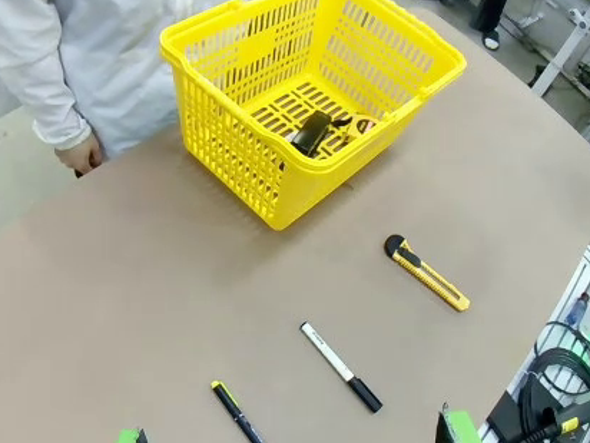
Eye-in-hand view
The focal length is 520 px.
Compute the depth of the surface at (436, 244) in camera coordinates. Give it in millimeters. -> I'd say 736mm.
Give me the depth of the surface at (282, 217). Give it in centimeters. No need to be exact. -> Estimated at 63cm.
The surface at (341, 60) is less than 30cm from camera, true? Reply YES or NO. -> NO
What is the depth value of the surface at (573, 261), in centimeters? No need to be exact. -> Close to 80cm.
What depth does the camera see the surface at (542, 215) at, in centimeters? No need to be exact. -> Estimated at 83cm.
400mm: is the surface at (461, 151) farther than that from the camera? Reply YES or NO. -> YES
